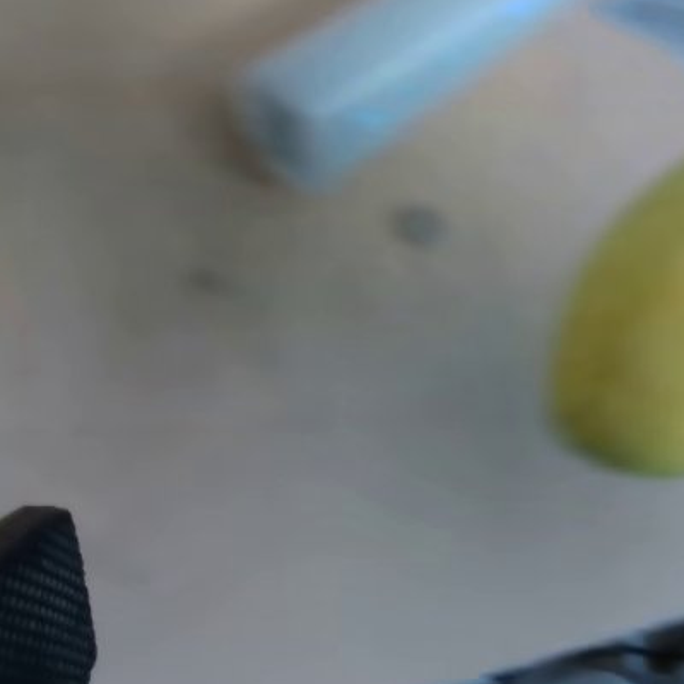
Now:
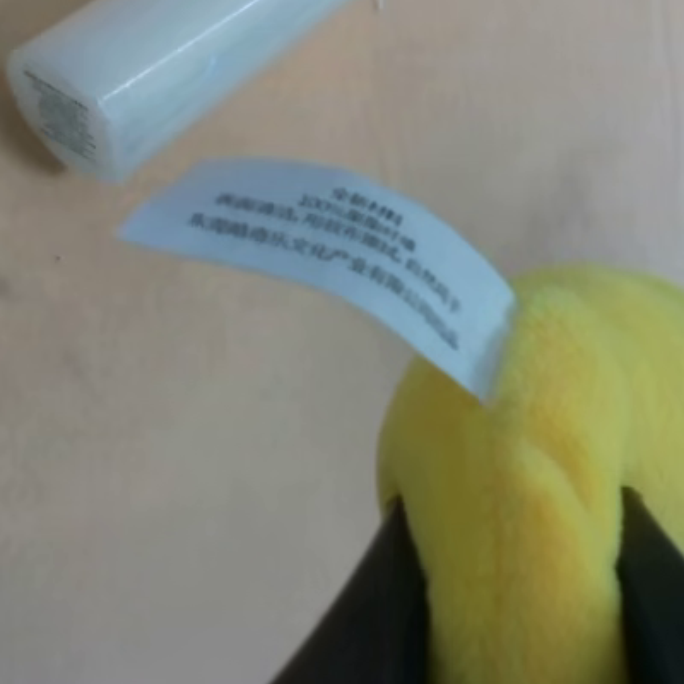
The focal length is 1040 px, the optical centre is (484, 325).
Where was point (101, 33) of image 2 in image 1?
[315, 53]
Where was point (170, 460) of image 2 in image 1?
[349, 449]
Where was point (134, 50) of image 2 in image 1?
[343, 68]
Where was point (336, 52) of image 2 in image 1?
[516, 81]
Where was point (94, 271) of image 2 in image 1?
[294, 270]
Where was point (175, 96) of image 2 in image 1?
[375, 112]
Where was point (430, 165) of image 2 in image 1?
[599, 189]
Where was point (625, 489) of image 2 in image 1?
moved
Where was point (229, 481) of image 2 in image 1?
[401, 474]
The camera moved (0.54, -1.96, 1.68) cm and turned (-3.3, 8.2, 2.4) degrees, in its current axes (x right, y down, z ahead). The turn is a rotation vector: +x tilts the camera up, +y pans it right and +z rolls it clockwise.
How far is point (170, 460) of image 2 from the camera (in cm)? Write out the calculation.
Match in image 1: (349, 449)
Lens distortion: small
Without the rotation = (349, 449) rotated by (3.3, -8.2, -2.4) degrees = (199, 400)
Shift in y = 400 - 460 = -60 px
Pixels from centre = 400 - 325 = 75 px
Depth = (focal length * move down - pixels from centre * move ahead) / shift = (1040 * (-1.96) - 75 * 1.68) / (-60) = (-2038.4 - 126) / (-60) = -2164.4 / (-60) = 36.1 cm
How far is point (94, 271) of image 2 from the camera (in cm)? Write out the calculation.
Match in image 1: (294, 270)
Lens distortion: small
Without the rotation = (294, 270) rotated by (3.3, -8.2, -2.4) degrees = (130, 218)
Shift in y = 218 - 271 = -53 px
Pixels from centre = 218 - 325 = -107 px
Depth = (focal length * move down - pixels from centre * move ahead) / shift = (1040 * (-1.96) - (-107) * 1.68) / (-53) = (-2038.4 - (-179.76)) / (-53) = -1858.64 / (-53) = 35.1 cm
